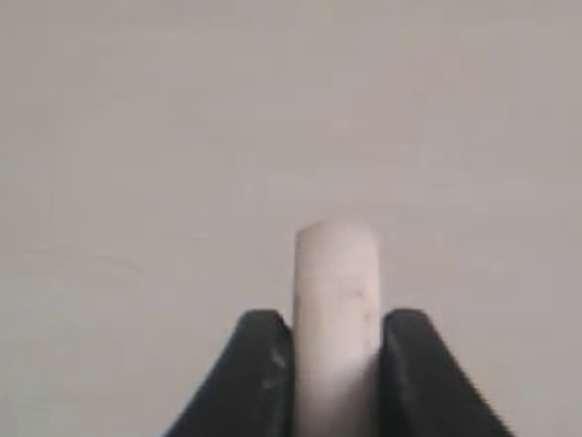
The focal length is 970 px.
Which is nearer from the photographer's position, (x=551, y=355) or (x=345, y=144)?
(x=551, y=355)

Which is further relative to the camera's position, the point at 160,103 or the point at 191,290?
the point at 160,103

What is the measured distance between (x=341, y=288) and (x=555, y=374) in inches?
8.10

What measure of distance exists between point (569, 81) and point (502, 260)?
76mm

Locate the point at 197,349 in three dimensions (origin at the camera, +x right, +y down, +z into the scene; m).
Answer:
(-0.030, 0.042, 0.321)

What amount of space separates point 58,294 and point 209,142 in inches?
2.95

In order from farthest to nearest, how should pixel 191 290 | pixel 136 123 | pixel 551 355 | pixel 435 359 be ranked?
pixel 136 123 > pixel 191 290 > pixel 551 355 > pixel 435 359

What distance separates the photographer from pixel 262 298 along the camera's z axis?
325 mm

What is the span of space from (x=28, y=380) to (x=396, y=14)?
7.39 inches

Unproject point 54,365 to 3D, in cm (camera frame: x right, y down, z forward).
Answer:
(-7.7, 4.7, 32.8)

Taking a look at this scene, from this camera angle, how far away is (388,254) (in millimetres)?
324

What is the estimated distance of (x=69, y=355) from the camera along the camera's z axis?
0.328 metres

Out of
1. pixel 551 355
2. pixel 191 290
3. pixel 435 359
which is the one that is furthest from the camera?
pixel 191 290

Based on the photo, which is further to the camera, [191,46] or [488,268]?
[191,46]

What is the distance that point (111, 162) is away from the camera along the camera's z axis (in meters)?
0.363

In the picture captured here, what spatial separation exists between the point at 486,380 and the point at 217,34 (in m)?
0.173

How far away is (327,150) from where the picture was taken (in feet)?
1.144

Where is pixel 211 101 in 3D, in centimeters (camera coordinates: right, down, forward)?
(-3.0, -4.5, 36.9)

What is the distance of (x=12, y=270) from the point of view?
34.8 centimetres

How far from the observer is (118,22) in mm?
395

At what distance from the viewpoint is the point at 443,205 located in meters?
0.329

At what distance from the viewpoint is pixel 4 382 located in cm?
32.8
